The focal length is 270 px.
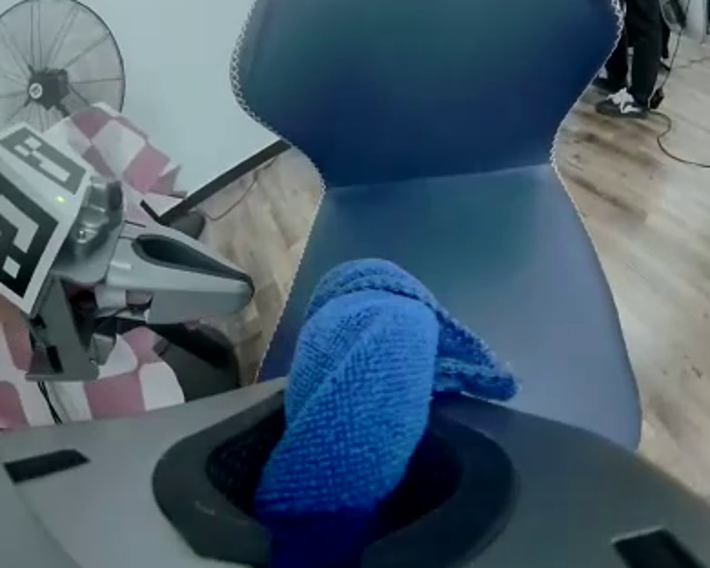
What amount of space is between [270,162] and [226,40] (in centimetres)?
79.6

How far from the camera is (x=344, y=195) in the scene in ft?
1.475

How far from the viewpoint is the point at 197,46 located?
3.201 feet

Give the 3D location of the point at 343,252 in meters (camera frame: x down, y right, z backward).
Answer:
(-0.046, -0.017, -0.393)

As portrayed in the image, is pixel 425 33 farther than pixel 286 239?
No

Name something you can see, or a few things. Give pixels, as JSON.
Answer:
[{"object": "cloth", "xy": [363, 385]}]

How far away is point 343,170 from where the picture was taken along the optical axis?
1.389ft

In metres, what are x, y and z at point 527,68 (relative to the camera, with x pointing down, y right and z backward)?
(-0.239, 0.205, -0.228)

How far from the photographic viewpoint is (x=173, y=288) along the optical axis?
0.152 metres

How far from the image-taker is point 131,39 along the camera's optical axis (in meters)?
0.781

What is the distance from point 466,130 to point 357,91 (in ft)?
0.520

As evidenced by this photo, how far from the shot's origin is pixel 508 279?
0.300 metres

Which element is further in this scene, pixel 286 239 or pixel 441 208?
pixel 286 239

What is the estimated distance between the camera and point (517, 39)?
0.206 metres

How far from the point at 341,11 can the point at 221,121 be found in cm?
151.9

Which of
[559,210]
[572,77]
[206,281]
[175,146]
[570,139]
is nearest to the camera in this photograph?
[206,281]

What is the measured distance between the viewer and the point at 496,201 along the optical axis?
1.169ft

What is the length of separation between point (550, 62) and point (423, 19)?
0.155 meters
